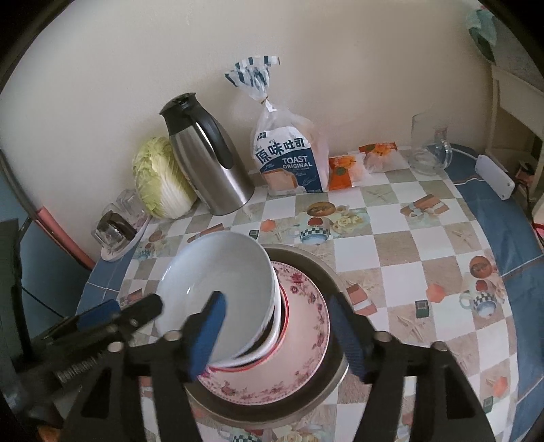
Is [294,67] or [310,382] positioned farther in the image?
[294,67]

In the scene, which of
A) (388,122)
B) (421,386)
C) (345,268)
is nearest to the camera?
(421,386)

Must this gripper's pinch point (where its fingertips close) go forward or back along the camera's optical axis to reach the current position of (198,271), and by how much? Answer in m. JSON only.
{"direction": "forward", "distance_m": 0.061}

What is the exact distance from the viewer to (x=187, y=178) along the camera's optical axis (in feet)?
1.330

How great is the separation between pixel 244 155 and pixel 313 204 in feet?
0.817

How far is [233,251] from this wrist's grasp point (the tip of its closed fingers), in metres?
0.071

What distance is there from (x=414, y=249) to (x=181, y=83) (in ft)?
1.959

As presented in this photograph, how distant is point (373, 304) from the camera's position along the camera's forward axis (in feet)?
0.808

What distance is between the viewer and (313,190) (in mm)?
409

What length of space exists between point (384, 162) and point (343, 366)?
38.9 centimetres

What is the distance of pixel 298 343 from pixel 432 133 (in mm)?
451

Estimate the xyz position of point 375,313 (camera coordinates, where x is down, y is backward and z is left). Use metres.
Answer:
(0.096, -0.238, -0.130)

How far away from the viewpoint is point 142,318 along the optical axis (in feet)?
0.395

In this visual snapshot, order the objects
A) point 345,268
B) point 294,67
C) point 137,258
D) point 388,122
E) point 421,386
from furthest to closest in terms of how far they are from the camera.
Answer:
point 137,258 > point 388,122 > point 294,67 > point 345,268 > point 421,386

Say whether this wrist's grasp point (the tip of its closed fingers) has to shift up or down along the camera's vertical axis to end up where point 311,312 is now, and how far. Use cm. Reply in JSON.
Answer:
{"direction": "down", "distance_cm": 4.9}

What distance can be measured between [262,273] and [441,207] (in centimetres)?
35.3

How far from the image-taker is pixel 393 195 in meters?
0.346

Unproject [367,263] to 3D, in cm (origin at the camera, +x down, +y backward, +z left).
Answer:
(3.5, -28.5, -13.5)

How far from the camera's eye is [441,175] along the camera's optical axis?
33.6cm

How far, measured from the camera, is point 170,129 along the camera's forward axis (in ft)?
1.077

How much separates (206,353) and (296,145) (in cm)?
33.6

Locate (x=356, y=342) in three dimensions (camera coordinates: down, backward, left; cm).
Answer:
(4.1, -7.1, -3.2)

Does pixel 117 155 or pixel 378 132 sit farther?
pixel 117 155

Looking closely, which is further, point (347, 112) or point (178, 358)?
point (347, 112)

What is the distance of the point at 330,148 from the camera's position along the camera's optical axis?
1.579ft

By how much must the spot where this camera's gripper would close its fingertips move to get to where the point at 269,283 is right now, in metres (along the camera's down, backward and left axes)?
(-0.006, -0.015, 0.006)

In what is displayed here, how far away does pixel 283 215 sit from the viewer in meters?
0.402
